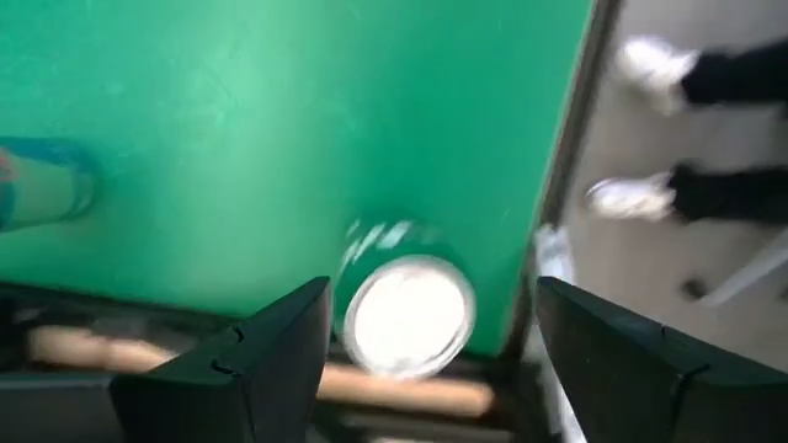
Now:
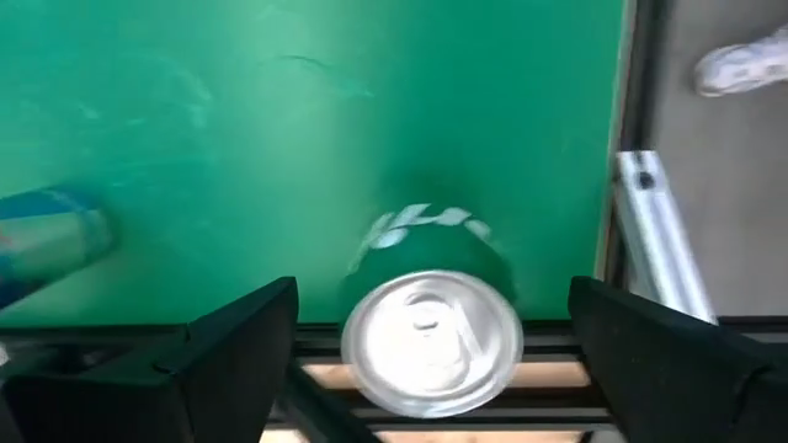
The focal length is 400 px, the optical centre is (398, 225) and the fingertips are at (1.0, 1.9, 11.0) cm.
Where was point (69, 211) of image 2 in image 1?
[65, 167]
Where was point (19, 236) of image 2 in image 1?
[19, 173]
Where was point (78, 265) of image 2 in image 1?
[54, 218]
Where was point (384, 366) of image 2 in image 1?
[365, 334]
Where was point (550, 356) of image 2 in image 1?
[465, 378]
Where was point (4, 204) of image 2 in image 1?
[5, 142]
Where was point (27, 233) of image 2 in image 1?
[28, 173]
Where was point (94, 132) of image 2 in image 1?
[113, 106]
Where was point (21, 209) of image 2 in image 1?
[24, 153]
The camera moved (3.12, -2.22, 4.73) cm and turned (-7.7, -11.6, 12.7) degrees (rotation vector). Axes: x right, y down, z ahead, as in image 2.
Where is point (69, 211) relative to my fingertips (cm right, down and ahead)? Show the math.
Match in image 1: (65, 167)
Lens distortion: small
With the camera's turn undone = (65, 167) rotated by (7.7, 11.6, -12.7) degrees = (170, 181)
Disparity in x = 170 - 69 = 101 px
Pixels from centre = 170 - 398 = -228 px
Depth = (focal length * move right - pixels from centre * move ahead) / disparity = (400 * 3.12 - (-228) * 4.73) / 101 = (1248 - (-1078.44)) / 101 = 2326.44 / 101 = 23.0 cm
Right of the camera ~ -19.2 cm
Down from the camera ~ -0.8 cm
From the fingertips = (right, down, depth) - fingertips = (-19.2, -0.8, 23.0) - (1.0, 1.9, 11.0) = (-20.2, -2.7, 12.0) cm
Between the fingers? no
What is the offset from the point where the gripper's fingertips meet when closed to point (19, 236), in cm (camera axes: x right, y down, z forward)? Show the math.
Match in image 1: (19, 173)
Lens distortion: small
With the camera's turn undone = (19, 173) rotated by (7.7, 11.6, -12.7) degrees = (139, 195)
Disparity in x = 139 - 19 = 120 px
Pixels from centre = 139 - 398 = -259 px
Depth = (focal length * move right - pixels from centre * move ahead) / disparity = (400 * 3.12 - (-259) * 4.73) / 120 = (1248 - (-1225.07)) / 120 = 2473.07 / 120 = 20.6 cm
Right of the camera ~ -19.8 cm
Down from the camera ~ 0.6 cm
From the fingertips = (right, down, depth) - fingertips = (-19.8, 0.6, 20.6) - (1.0, 1.9, 11.0) = (-20.8, -1.3, 9.6) cm
Between the fingers? no
